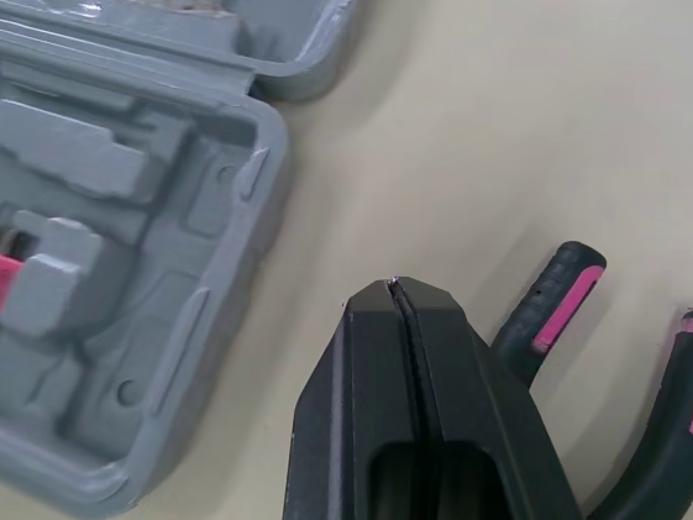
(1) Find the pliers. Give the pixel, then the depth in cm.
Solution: [561, 299], 13 cm
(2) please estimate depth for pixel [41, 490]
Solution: Along the camera's viewing axis, pixel [41, 490] is 12 cm out.
